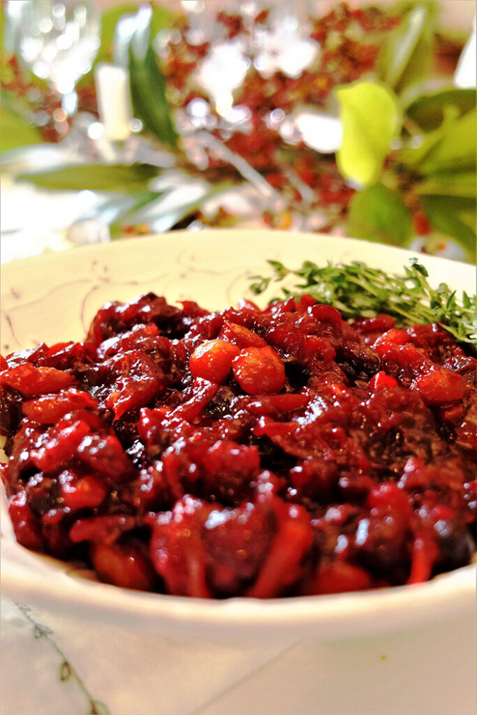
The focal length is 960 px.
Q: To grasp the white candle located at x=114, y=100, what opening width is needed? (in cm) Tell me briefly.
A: The white candle located at x=114, y=100: about 2.5 centimeters.
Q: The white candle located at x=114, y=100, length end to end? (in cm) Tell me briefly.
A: 5.9 centimeters or so.
